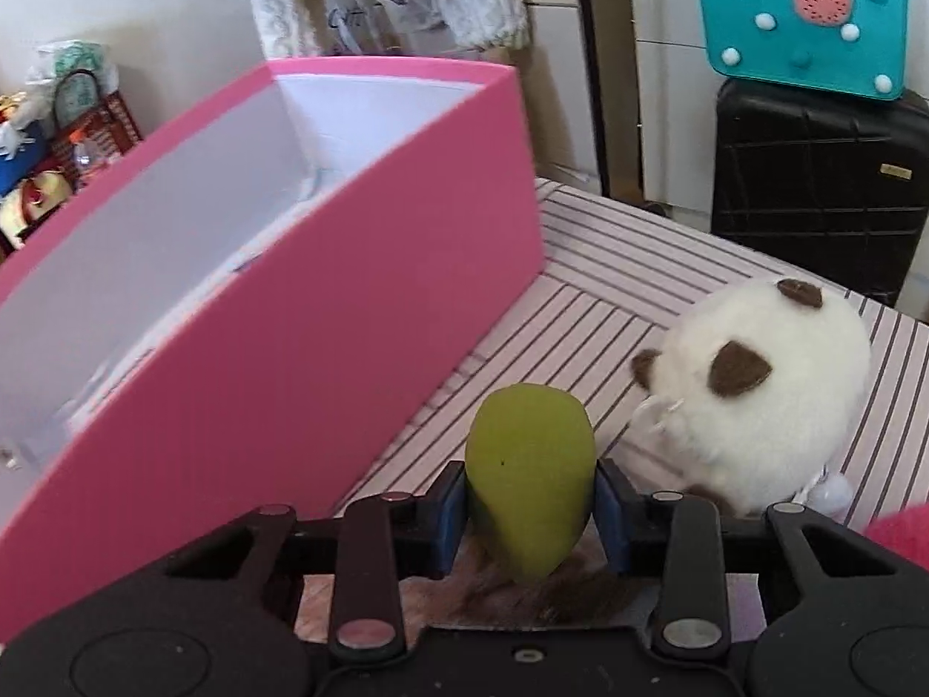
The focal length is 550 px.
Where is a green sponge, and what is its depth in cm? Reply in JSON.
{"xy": [529, 450], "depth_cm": 14.1}
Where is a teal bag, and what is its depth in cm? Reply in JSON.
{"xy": [817, 15], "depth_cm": 52.0}
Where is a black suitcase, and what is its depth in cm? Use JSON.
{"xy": [825, 182], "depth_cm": 66.0}
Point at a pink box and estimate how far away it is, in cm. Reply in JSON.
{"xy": [216, 336], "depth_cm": 13.4}
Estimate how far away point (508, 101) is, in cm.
20.1
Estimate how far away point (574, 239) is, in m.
0.288
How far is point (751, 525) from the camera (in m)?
0.093
